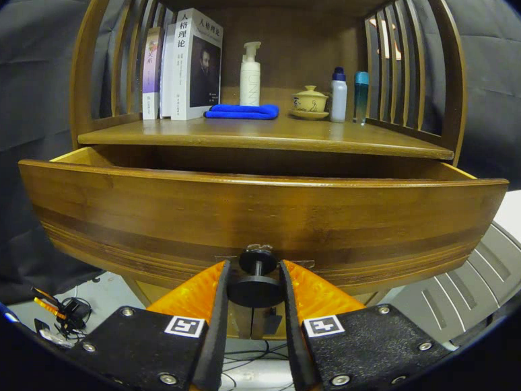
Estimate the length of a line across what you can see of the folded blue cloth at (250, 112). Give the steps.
Actual size: about 14.4 cm
Opposite edges: (206, 112), (279, 112)
Apparent size = 279 - 206 = 73 px
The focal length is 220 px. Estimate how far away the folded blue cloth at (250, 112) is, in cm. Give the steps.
Distance from the camera = focal length * actual size / apparent size = 220 * 14.4 / 73 = 43.4 cm
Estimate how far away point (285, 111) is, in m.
0.56
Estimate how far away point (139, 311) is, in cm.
6.1
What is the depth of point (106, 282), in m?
0.76
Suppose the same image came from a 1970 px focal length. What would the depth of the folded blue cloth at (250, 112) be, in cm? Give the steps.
Distance from the camera = focal length * actual size / apparent size = 1970 * 14.4 / 73 = 388.6 cm
